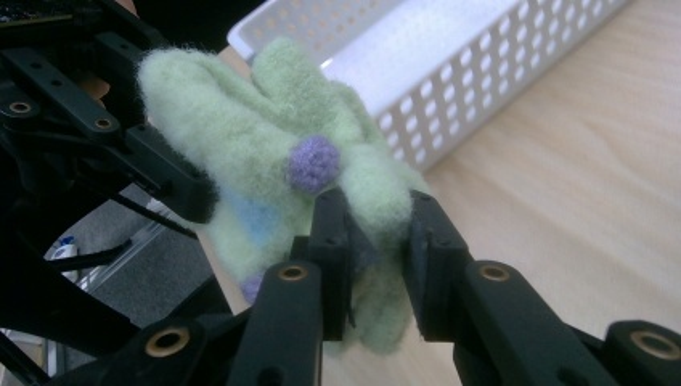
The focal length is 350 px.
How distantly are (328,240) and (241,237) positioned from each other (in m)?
0.038

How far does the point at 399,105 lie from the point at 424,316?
5.21 inches

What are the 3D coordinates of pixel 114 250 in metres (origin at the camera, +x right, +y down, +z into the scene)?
(-0.912, 0.227, 1.408)

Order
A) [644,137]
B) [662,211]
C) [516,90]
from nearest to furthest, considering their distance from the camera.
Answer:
[662,211] → [644,137] → [516,90]

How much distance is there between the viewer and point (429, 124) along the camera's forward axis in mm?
212

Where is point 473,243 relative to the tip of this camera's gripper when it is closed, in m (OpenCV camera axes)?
(0.072, 0.022, 0.097)

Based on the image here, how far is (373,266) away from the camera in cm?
9.1

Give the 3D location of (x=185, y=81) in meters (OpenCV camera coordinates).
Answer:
(-0.051, -0.037, 0.114)

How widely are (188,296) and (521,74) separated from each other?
3.573 ft

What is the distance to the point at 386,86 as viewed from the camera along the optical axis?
0.318 m

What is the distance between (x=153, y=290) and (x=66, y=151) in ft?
4.279

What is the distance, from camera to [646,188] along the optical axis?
0.188 meters

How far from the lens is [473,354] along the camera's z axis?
0.218ft

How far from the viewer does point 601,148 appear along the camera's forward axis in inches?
8.22

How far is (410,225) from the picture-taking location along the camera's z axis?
0.088 metres

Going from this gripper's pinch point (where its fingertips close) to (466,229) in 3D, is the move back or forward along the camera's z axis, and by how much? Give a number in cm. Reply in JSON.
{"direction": "forward", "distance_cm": 10.4}

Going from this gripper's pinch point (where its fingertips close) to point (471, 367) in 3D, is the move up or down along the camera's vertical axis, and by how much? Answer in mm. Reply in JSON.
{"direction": "down", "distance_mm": 25}

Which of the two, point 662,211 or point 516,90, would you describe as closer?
point 662,211

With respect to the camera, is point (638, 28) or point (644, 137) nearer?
point (644, 137)

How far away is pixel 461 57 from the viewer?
0.190m

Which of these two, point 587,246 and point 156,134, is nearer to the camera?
point 156,134

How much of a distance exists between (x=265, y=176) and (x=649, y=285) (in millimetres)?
188

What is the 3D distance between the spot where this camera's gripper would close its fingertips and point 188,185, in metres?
0.063

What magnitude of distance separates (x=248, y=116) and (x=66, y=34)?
99 mm

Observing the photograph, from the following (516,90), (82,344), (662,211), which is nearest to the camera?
(662,211)

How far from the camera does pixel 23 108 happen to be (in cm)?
11.6

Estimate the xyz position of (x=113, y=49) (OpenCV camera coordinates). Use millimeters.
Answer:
(-98, -63, 151)
